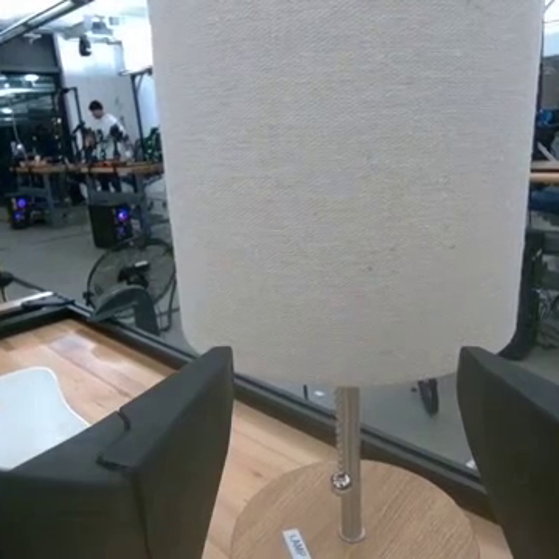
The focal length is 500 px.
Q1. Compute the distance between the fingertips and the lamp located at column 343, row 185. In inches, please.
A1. About 3.4 inches.

